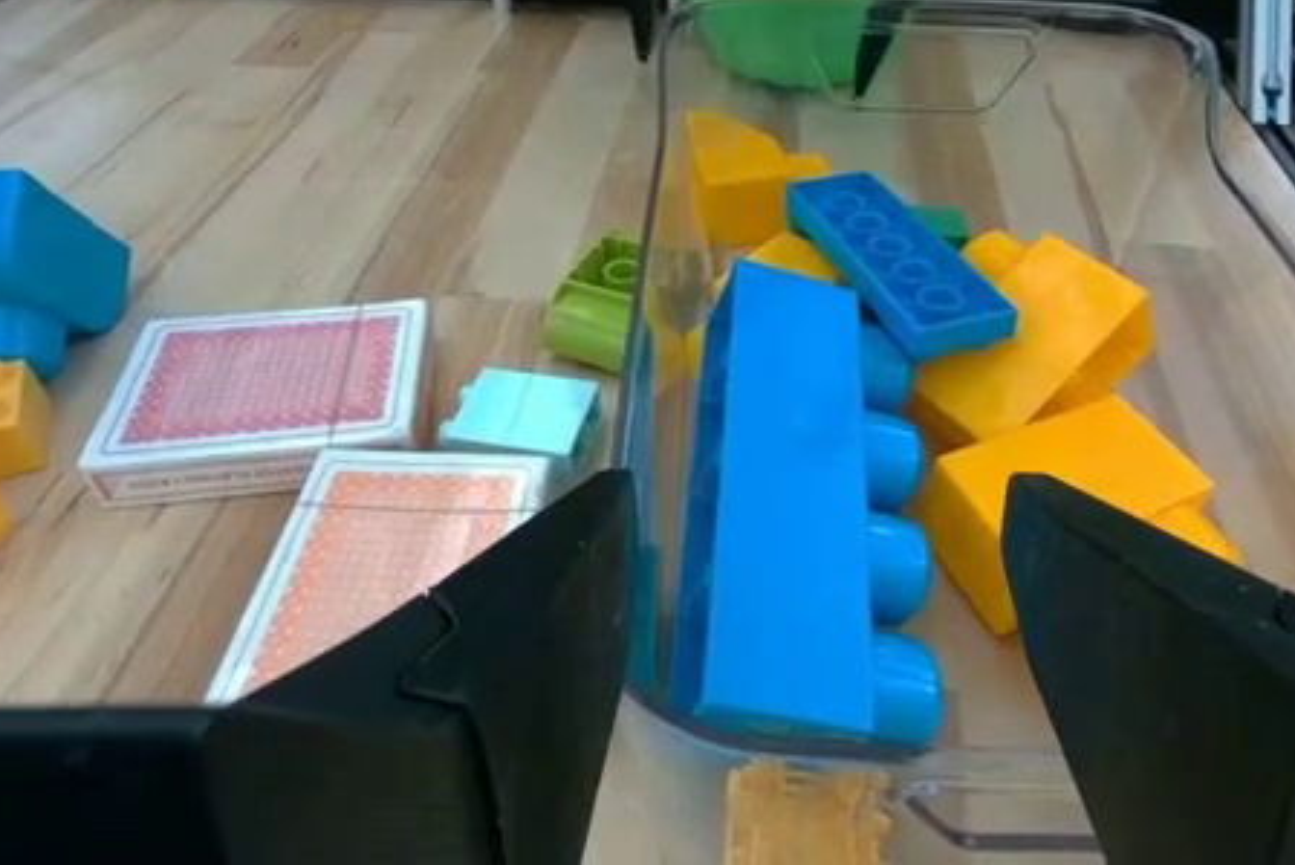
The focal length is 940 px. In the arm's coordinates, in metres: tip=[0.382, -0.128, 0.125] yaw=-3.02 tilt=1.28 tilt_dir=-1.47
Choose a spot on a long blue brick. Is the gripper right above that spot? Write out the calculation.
Long blue brick: pixel (784, 504)
Spot straight below the gripper: below the picture
Error right in the picture ≈ 0.003 m
Error up in the picture ≈ 0.078 m
Picture right, in the arm's axes = (cos(yaw), sin(yaw)) = (cos(-3.02), sin(-3.02)) = (-0.993, -0.121)
Picture up, in the arm's axes = (-sin(yaw), cos(yaw)) = (0.121, -0.993)
Move = error right · picture right + error up · picture up = 0.003 · (-0.993, -0.121) + 0.078 · (0.121, -0.993) = (0.006, -0.078) m
Target = tip + move = (0.382, -0.128) + (0.006, -0.078) = (0.388, -0.206) m
Distance to move = √(0.006² + (-0.078)²) = 0.078 m
Lined up (within 0.02 m)? 0.078 ≥ 0.02, so no
